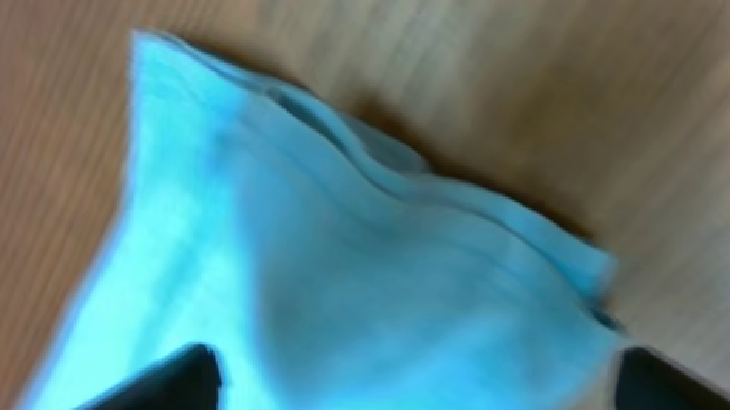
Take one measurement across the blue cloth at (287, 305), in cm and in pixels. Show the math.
True span ≈ 16.8 cm
Edges: (104, 245), (574, 400)
Apparent span = √((574 - 104)² + (400 - 245)²) = 495 px
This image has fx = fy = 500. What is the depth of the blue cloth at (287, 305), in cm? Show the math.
Depth = focal length × true span / apparent span = 500 × 16.8 / 495 = 17.0 cm
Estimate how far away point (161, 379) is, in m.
0.075
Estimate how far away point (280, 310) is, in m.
0.163
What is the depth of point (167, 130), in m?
0.158
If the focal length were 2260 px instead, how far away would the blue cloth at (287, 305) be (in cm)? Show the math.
Depth = focal length × true span / apparent span = 2260 × 16.8 / 495 = 76.7 cm
